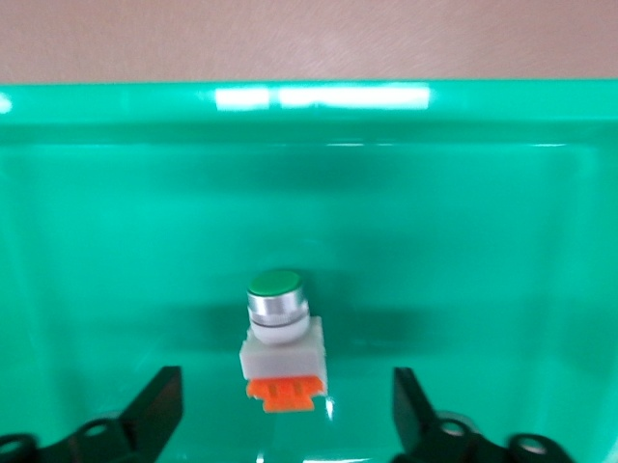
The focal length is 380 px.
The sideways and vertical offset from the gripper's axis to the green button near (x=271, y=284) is 1 centimetre left and 4 centimetres up.
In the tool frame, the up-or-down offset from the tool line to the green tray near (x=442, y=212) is 7 centimetres up.
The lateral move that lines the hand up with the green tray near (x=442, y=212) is 7 centimetres right.
